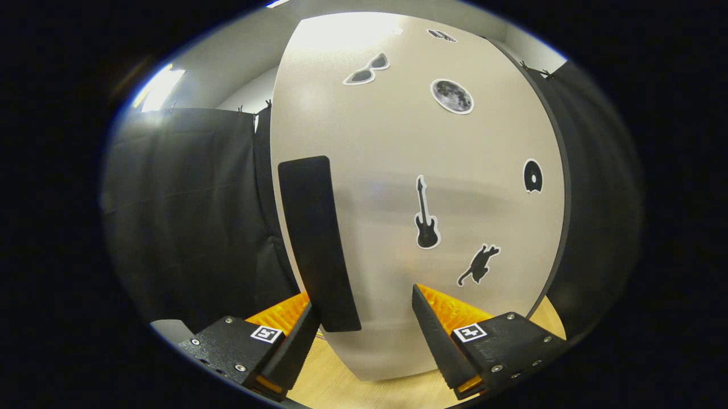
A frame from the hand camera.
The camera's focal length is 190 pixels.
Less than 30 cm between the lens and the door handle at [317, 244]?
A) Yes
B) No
A) Yes
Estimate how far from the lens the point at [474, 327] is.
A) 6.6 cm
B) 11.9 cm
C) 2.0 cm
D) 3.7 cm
A) 6.6 cm
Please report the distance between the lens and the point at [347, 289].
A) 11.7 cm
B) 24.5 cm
A) 11.7 cm
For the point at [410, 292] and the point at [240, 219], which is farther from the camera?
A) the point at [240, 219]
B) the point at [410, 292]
A) the point at [240, 219]
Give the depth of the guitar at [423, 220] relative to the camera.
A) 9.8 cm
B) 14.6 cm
B) 14.6 cm
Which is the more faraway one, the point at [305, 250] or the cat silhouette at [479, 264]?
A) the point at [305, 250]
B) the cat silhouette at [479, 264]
B) the cat silhouette at [479, 264]
